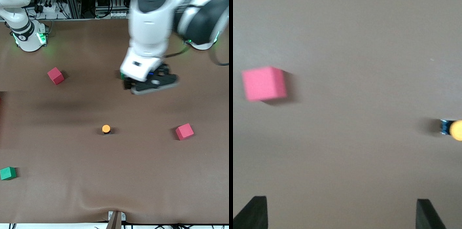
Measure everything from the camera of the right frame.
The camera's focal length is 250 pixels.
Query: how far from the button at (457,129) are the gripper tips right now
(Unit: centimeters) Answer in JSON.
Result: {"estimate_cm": 35.4}
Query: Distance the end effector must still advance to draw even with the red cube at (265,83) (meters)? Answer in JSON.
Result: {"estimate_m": 0.339}
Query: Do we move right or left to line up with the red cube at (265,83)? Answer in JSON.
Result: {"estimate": "left"}
